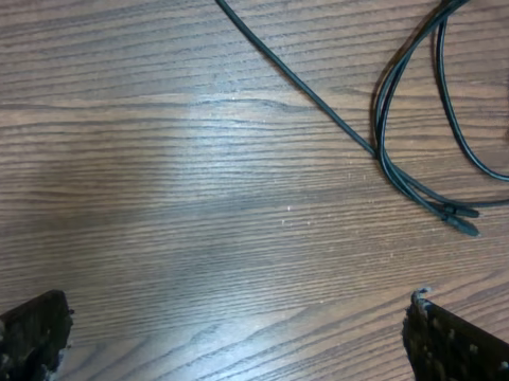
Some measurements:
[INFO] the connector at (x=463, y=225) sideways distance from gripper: right 18.7 cm
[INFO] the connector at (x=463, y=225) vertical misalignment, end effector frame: down 8.0 cm
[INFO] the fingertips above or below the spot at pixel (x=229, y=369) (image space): above
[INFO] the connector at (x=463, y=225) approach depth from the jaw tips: 17.5 cm
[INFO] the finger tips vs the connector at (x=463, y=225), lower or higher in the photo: lower
